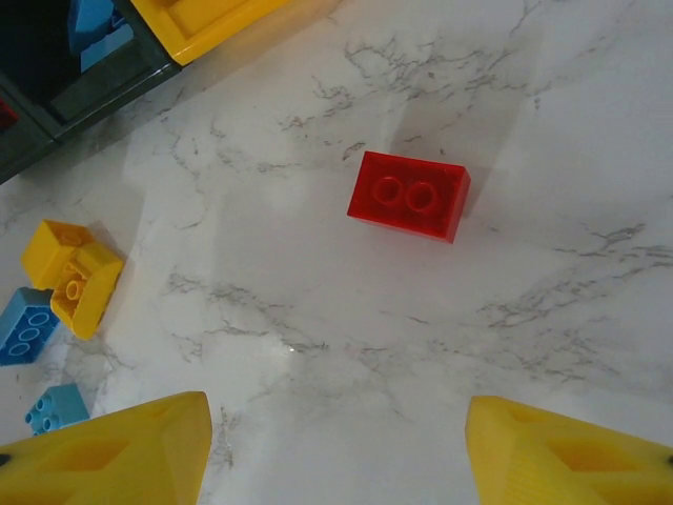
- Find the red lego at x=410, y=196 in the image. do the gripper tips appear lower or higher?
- The gripper tips are lower in the image.
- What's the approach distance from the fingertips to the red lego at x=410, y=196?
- 4.3 in more.
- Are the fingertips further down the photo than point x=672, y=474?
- No.
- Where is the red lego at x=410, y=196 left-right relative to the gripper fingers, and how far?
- 1.2 in to the right, approximately.
